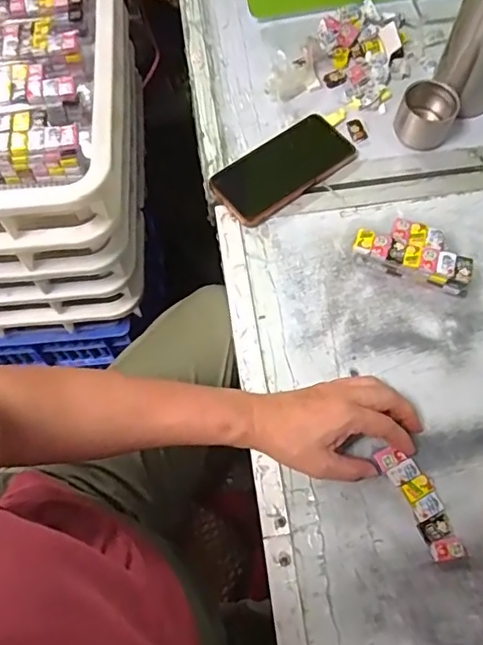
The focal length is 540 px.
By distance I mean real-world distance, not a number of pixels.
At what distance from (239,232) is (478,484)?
0.350 metres

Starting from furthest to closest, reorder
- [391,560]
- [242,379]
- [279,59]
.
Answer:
[279,59], [242,379], [391,560]

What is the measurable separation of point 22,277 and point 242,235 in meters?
0.267

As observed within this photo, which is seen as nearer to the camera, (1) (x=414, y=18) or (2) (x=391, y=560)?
(2) (x=391, y=560)

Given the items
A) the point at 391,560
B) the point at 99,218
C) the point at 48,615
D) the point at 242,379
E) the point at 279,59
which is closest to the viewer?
the point at 48,615

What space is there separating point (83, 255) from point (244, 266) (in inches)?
7.83

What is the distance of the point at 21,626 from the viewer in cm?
25.0

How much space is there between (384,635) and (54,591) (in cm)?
29.8

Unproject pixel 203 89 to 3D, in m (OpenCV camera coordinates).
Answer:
(-0.047, -0.293, 0.676)

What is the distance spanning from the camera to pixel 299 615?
44.9 cm

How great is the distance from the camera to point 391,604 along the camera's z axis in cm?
45.1

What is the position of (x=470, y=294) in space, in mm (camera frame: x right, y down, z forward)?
(240, -30, 561)

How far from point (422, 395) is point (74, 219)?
406 millimetres

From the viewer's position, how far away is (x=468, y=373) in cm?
53.0

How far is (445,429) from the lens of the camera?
1.668ft

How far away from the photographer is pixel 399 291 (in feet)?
1.858

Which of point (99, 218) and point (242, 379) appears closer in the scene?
point (242, 379)

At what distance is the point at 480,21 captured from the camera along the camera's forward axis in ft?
1.835

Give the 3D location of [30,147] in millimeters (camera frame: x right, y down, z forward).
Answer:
(-215, -178, 548)

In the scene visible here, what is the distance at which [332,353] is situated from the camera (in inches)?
21.43

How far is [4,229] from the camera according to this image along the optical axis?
57.7cm

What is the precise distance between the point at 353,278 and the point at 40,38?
1.464ft

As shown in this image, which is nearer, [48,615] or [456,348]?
[48,615]
